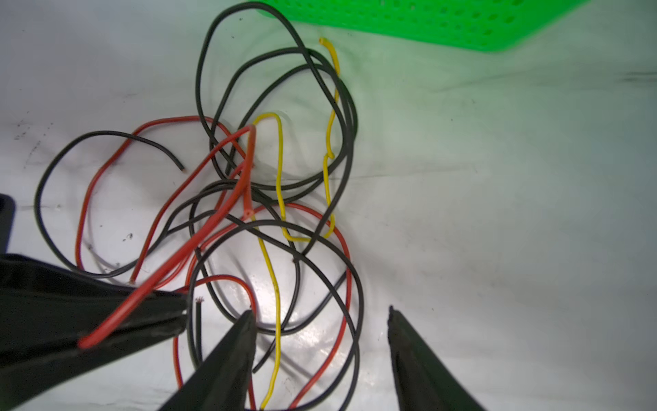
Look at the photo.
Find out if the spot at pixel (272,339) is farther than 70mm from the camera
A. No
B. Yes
B.
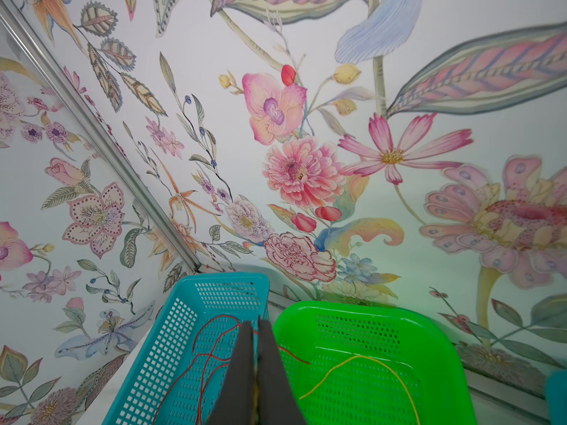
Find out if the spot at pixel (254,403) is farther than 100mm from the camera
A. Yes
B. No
B.
